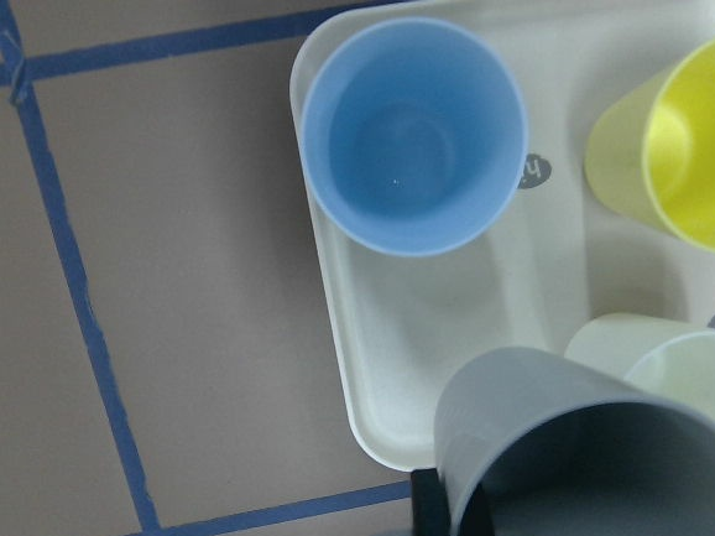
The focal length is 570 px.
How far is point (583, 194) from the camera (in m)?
0.296
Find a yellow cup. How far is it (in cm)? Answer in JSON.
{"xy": [705, 141], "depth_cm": 28.6}
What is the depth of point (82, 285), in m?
0.297
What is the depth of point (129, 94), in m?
0.282
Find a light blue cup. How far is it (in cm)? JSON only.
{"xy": [415, 138], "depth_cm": 28.5}
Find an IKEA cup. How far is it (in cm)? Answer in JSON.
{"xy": [606, 475], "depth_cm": 19.8}
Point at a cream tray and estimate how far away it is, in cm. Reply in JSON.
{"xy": [408, 348], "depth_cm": 31.1}
